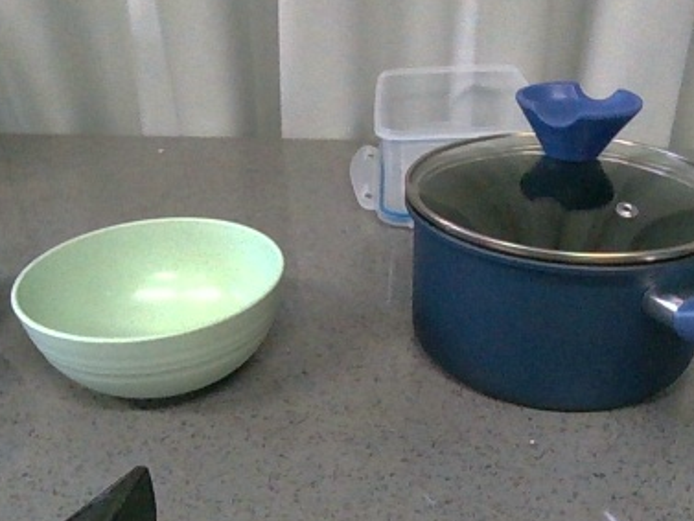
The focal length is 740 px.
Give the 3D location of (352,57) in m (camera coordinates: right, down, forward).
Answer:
(0.006, -0.196, 0.734)

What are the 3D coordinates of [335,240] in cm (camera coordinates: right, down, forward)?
(-0.8, -1.4, 55.1)

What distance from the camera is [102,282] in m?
0.428

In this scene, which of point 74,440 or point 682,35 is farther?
point 682,35

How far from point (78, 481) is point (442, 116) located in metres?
0.534

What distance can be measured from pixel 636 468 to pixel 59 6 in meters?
0.697

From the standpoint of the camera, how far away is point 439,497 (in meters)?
0.307

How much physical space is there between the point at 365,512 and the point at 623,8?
56.6 cm

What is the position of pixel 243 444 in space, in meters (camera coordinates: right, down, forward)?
(-0.049, 0.088, 0.344)

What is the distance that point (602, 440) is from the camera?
1.107 feet

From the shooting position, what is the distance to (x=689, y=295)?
1.034ft

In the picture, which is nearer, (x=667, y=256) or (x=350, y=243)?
(x=667, y=256)

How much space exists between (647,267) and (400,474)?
14.2 cm

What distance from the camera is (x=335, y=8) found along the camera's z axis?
2.336 ft

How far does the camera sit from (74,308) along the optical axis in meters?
0.407

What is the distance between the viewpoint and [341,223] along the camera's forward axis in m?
0.580

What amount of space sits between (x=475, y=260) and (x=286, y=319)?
0.493 feet

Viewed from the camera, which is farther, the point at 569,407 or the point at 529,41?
the point at 529,41

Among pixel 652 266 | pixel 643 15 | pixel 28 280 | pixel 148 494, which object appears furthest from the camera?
pixel 643 15

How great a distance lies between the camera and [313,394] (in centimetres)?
37.8

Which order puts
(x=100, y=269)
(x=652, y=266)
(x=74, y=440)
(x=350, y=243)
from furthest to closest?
(x=350, y=243), (x=100, y=269), (x=74, y=440), (x=652, y=266)

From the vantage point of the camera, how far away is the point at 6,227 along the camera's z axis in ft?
1.929

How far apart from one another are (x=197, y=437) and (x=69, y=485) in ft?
0.198
